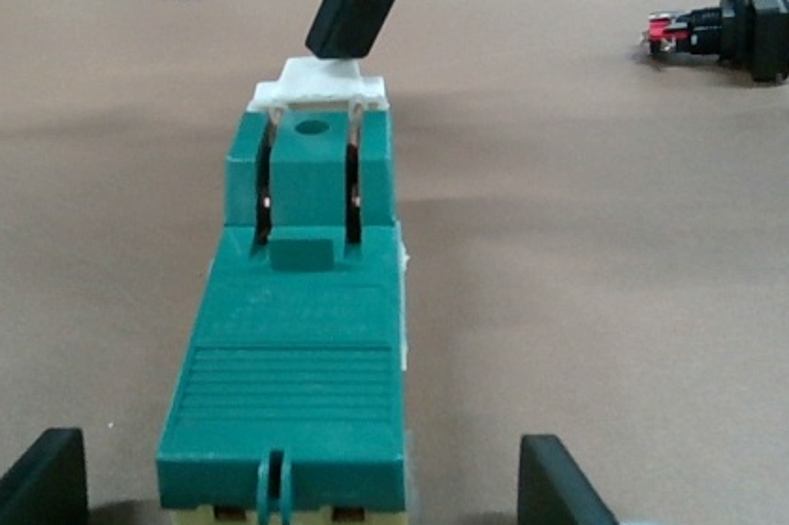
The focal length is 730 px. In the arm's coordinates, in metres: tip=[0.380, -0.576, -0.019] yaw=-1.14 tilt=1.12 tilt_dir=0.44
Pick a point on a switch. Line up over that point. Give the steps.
Switch: pixel (289, 360)
Where the gripper would land: (304, 473)
Offset right in the picture ≈ 0.000 m
Offset up in the picture ≈ -0.004 m
Picture right, in the arm's axes = (cos(yaw), sin(yaw)) = (cos(-1.14), sin(-1.14)) = (0.418, -0.909)
Picture up, in the arm's axes = (-sin(yaw), cos(yaw)) = (0.909, 0.418)
Move = offset right × picture right + offset up × picture up = 0.000 × (0.418, -0.909) + (-0.004) × (0.909, 0.418) = (-0.004, -0.002) m
Target = tip + move = (0.380, -0.576) + (-0.004, -0.002) = (0.376, -0.578) m
Distance to move = √((-0.004)² + (-0.002)²) = 0.004 m
Already lined up (within 0.02 m)? 0.004 < 0.02, so yes
